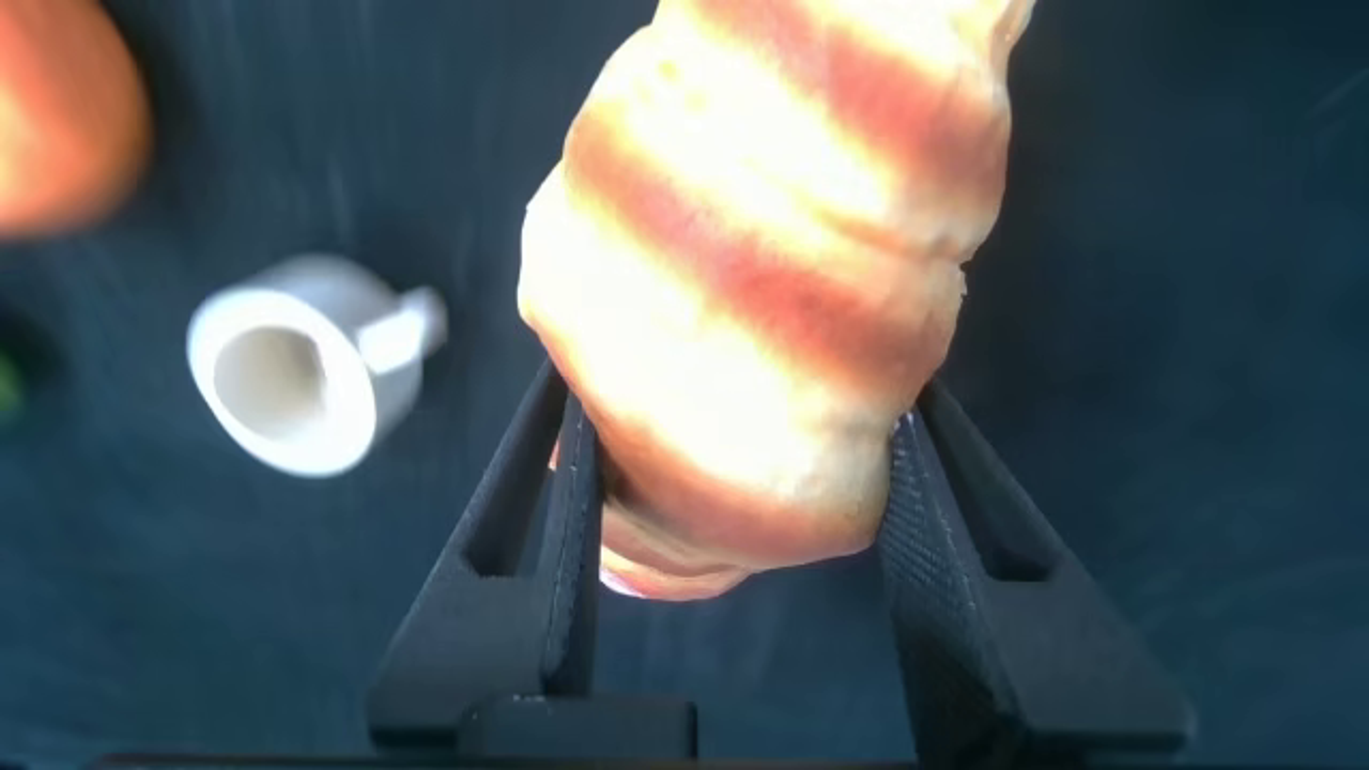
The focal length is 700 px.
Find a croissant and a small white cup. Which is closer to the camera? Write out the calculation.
Croissant: pixel (762, 210), depth ≈ 8.0 cm
Small white cup: pixel (306, 426), depth ≈ 22.4 cm
Comparison: 8.0 < 22.4
Answer: croissant
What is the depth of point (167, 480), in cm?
27.3
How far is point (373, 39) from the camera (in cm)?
18.7
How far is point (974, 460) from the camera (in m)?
0.091
